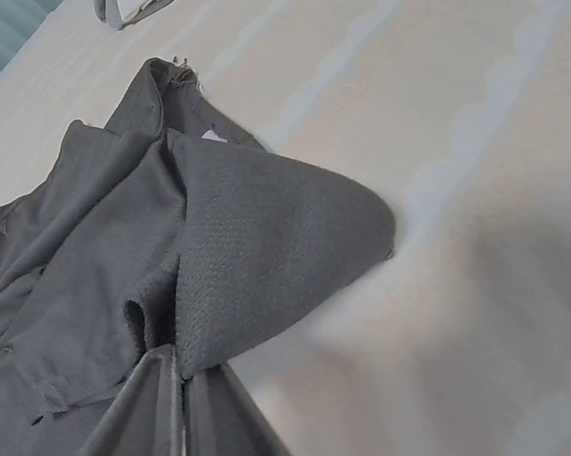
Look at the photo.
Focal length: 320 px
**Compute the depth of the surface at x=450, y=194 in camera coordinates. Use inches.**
roughly 4.5 inches

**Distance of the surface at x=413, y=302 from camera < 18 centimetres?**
yes

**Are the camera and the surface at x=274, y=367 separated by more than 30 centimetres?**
no

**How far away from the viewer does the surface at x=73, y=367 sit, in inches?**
roughly 5.1 inches

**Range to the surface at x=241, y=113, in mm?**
roughly 171 millimetres

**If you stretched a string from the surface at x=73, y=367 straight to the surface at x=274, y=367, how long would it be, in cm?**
roughly 9.9 centimetres

